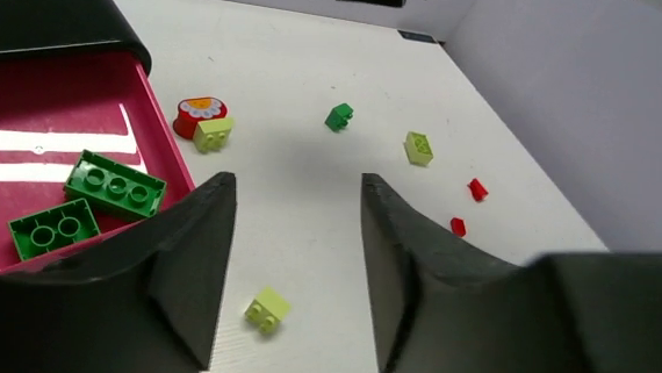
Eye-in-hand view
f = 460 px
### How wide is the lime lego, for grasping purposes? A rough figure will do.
approximately 3 centimeters

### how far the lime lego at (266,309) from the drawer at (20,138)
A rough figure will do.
approximately 25 centimeters

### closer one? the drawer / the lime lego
the drawer

